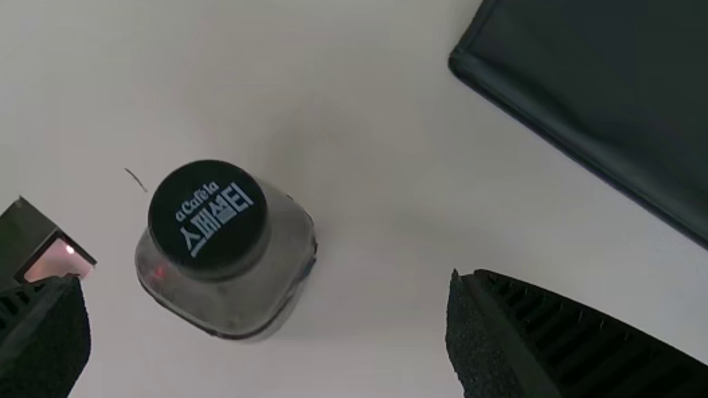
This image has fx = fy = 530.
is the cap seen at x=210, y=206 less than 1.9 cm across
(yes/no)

No

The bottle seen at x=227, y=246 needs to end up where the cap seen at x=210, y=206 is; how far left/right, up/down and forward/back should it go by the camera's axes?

Left: 0.6 cm / up: 1.3 cm / forward: 0.3 cm

